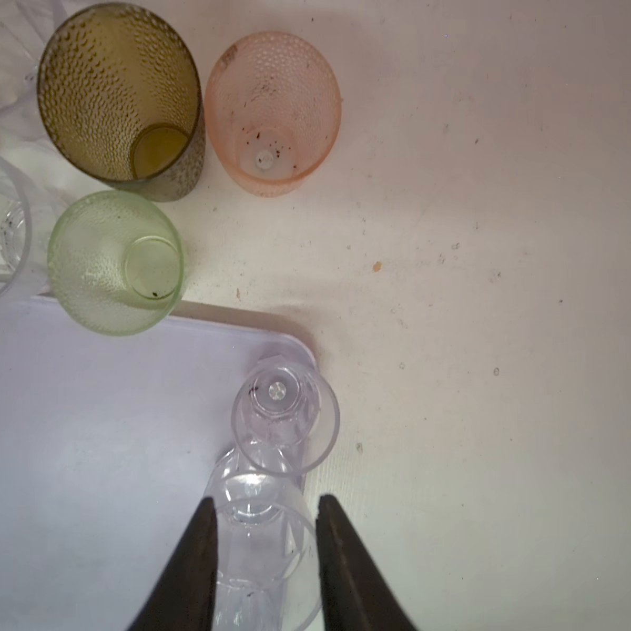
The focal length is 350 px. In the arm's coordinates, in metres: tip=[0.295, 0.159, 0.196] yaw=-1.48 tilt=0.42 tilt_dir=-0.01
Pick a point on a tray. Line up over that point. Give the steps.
Tray: at (7, 445)
Going straight down, the gripper lands at: (257, 372)
Offset right in the picture: about -0.198 m
Offset up in the picture: about -0.055 m
Picture right, in the arm's axes = (cos(yaw), sin(yaw)) = (cos(-1.48), sin(-1.48)) = (0.091, -0.996)
Picture up, in the arm's axes = (-sin(yaw), cos(yaw)) = (0.996, 0.091)
Move = offset right * picture right + offset up * picture up = -0.198 * (0.091, -0.996) + (-0.055) * (0.996, 0.091) = (-0.073, 0.192) m
Target = tip + move = (0.295, 0.159) + (-0.073, 0.192) = (0.222, 0.351) m
Length of the move = sqrt((-0.073)^2 + 0.192^2) = 0.205 m
Lined up before the move (within 0.02 m)? 0.205 >= 0.02, so no
